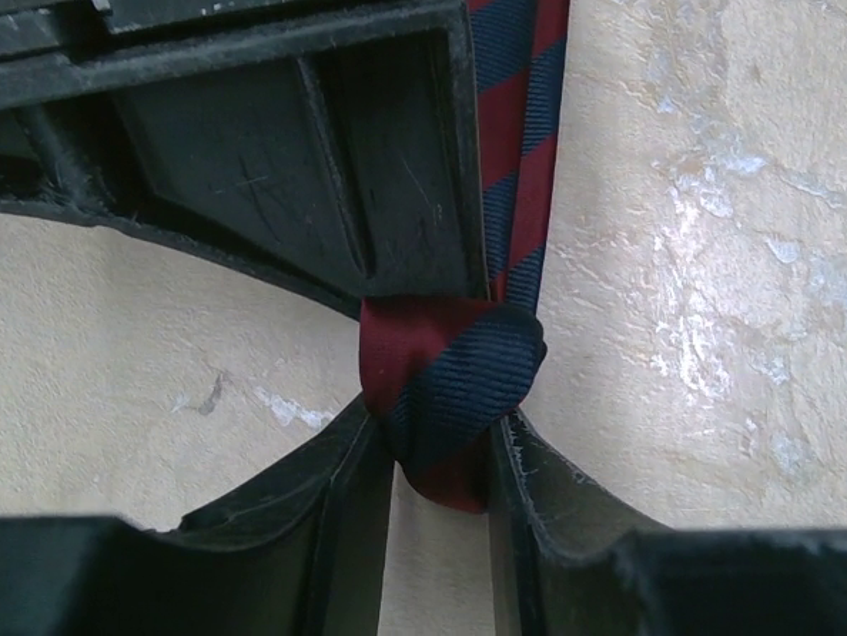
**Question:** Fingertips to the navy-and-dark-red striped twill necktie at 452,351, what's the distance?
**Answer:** 26 millimetres

